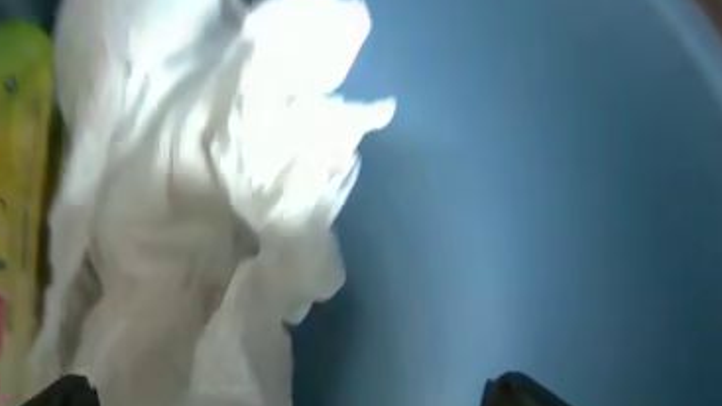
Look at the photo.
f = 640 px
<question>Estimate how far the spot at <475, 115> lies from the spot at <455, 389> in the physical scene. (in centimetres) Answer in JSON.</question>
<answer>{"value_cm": 5.2}</answer>
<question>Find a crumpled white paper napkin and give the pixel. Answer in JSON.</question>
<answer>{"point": [205, 202]}</answer>
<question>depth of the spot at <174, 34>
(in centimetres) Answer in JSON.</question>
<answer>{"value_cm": 11.2}</answer>
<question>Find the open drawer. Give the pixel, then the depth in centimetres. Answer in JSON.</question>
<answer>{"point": null, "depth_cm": null}</answer>
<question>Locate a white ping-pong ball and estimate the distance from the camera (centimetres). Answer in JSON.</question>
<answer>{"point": null, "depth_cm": null}</answer>
